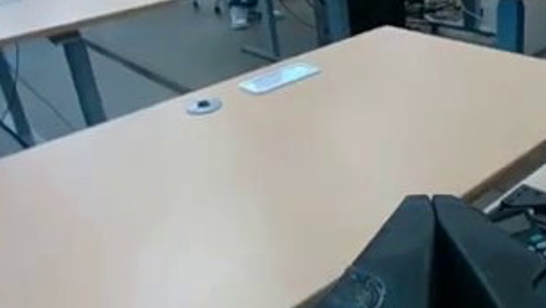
farther object (point (29,4) | point (336,175)): point (29,4)
true distance point (471,89) to point (11,126) (feet): 8.7
dist point (336,175) to point (29,4) (feet): 6.9
point (471,89) depth estimate (feet): 4.0
point (429,117) to point (100,6) straight line (feet): 5.6
